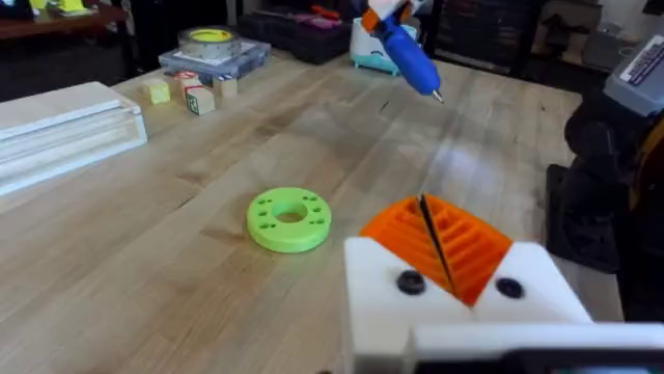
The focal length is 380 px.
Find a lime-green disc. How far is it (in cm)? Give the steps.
Pixel: (288, 214)
Edges: (247, 220), (330, 220)
Size in the image = 330 - 247 = 83 px
Actual size ~ 8.5 cm
Distance = focal length * actual size / size in the image = 380 * 8.5 / 83 = 38.9 cm
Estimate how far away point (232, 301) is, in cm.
32.6
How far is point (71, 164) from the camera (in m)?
0.447
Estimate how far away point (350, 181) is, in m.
0.485
